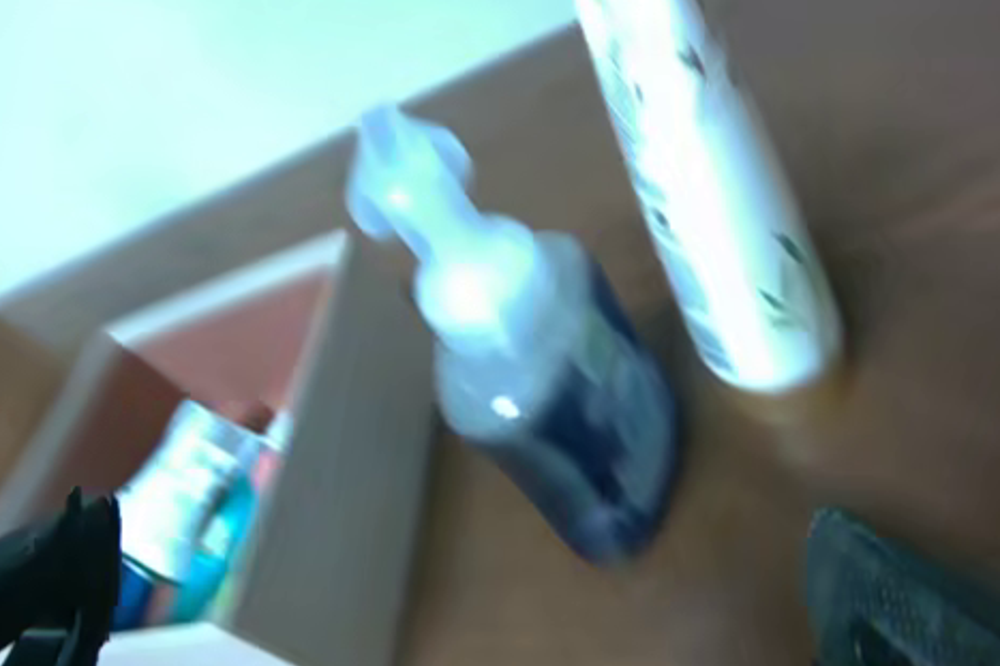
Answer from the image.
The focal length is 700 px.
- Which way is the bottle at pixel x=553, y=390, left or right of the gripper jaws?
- right
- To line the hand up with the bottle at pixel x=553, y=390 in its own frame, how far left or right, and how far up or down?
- right: 2.7 cm / down: 3.7 cm
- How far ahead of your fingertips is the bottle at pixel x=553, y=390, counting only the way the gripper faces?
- 10.4 cm
